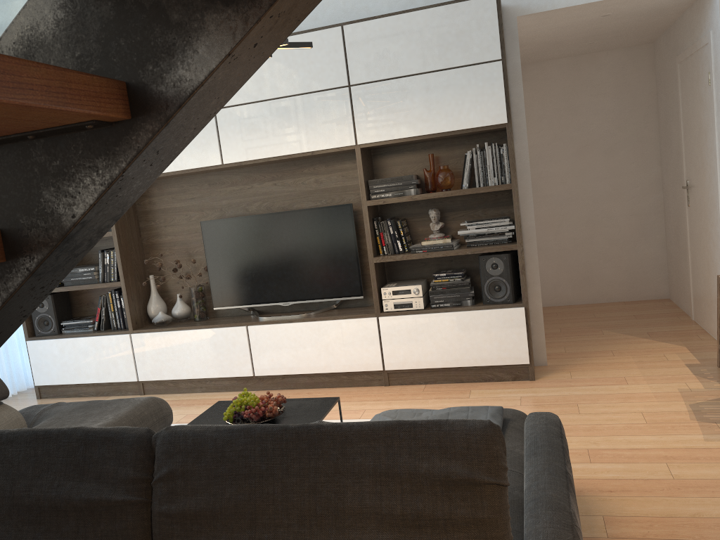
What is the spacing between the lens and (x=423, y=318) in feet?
14.0

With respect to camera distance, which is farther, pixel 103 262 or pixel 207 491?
pixel 103 262

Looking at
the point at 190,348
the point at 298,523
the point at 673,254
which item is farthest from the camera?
the point at 673,254

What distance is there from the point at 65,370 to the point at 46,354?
21 cm

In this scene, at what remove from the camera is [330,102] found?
4.19m

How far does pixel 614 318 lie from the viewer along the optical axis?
5538 millimetres

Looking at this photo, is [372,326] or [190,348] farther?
[190,348]

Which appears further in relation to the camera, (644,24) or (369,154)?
(644,24)

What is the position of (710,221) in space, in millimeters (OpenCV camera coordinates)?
(2488, -347, 4427)

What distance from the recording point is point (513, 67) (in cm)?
419

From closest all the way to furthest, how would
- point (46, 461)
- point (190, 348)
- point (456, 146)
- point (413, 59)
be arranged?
point (46, 461)
point (413, 59)
point (456, 146)
point (190, 348)

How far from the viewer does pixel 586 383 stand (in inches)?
157

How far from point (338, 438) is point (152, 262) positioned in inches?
172

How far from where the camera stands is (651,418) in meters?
3.32

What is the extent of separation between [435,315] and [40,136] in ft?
11.6

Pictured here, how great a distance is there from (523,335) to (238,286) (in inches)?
84.6

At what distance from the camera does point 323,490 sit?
1.05 metres

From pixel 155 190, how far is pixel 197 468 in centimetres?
422

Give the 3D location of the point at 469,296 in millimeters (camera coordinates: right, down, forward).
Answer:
(740, 178, 4221)

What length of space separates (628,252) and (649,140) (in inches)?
42.3

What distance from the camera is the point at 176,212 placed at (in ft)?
16.3

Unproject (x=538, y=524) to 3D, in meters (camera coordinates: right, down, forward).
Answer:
(0.37, 0.53, 1.29)

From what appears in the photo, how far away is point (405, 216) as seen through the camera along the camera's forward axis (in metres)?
4.52
